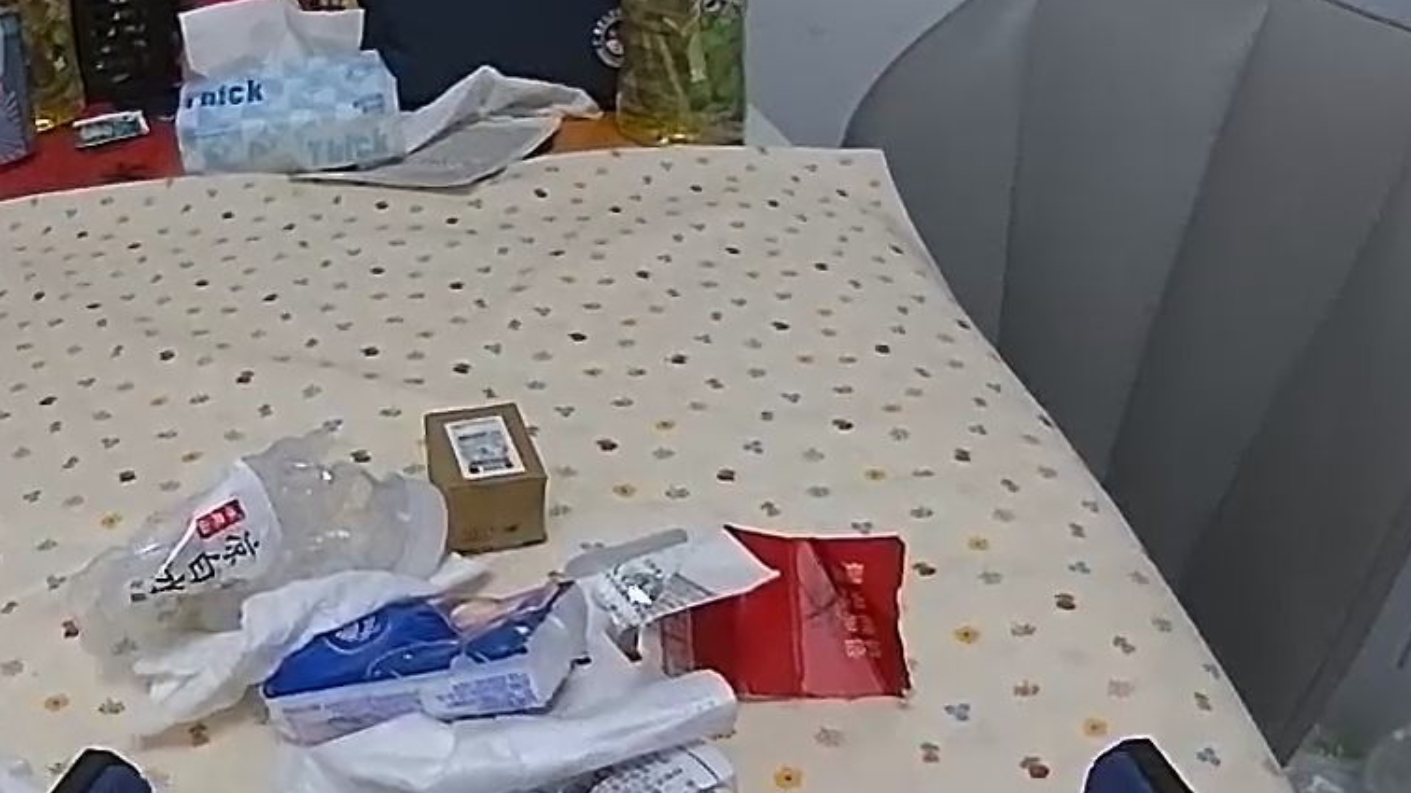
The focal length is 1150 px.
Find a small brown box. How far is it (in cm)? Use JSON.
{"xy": [482, 458], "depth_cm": 35.5}
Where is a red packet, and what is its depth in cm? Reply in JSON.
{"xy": [824, 626], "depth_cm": 31.2}
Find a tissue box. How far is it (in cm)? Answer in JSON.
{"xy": [409, 659], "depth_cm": 26.7}
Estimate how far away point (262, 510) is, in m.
0.288
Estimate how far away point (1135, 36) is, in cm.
68.8
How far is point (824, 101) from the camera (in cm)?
116.9
